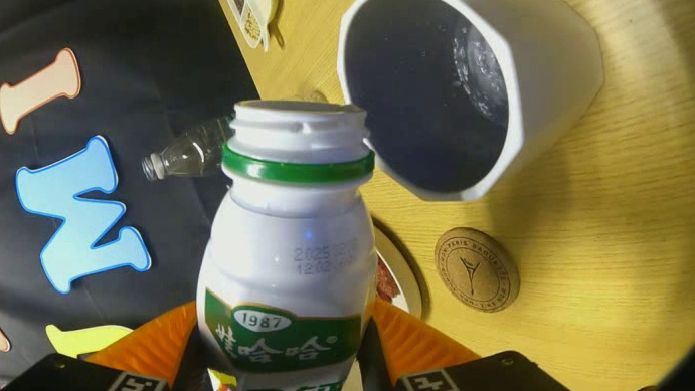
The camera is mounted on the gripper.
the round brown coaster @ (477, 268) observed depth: 26.4 cm.
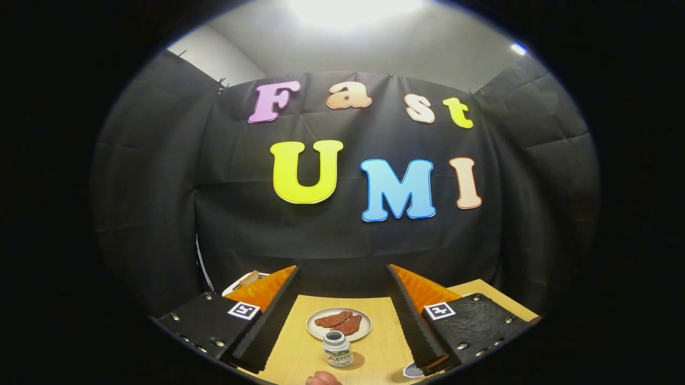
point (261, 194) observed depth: 68.1 cm.
